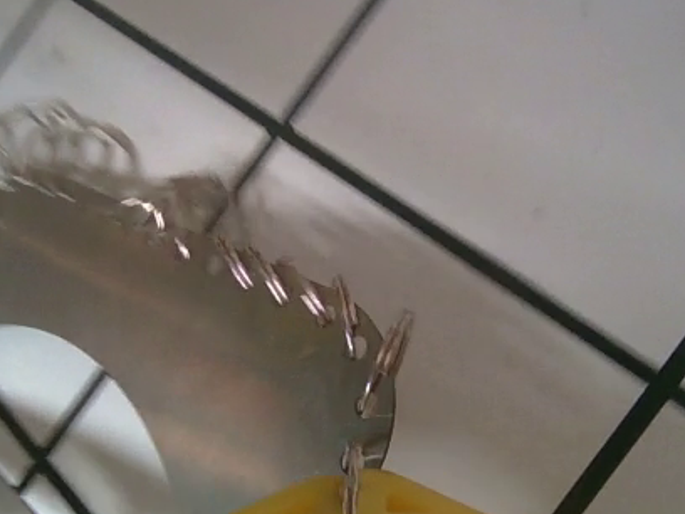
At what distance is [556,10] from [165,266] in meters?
0.10

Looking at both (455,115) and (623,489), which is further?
(455,115)

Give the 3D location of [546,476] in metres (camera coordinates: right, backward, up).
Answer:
(0.037, -0.121, -0.040)

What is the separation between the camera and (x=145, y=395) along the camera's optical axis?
0.15 m

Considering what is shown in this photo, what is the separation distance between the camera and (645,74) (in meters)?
0.13

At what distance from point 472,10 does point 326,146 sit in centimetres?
4.5

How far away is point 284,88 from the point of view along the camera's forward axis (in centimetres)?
16.3

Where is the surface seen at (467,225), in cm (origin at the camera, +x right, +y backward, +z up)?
(2.6, -13.8, 0.6)

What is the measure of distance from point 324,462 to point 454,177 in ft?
0.21

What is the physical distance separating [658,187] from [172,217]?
0.11m

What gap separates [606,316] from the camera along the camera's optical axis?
124 mm

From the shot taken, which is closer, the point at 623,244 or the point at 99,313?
the point at 623,244

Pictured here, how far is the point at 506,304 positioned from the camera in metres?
0.13

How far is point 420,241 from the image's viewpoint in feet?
0.46

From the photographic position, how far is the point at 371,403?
13.5cm

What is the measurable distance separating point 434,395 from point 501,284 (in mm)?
26

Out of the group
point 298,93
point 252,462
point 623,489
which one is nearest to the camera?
point 623,489

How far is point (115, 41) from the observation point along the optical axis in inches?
7.37

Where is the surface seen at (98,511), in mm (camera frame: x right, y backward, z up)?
(-56, -150, -59)

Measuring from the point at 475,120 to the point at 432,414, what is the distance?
0.205 feet

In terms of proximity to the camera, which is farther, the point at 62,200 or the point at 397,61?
the point at 62,200

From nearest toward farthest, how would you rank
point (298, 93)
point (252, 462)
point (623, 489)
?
point (623, 489) → point (252, 462) → point (298, 93)

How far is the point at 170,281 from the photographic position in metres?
0.16
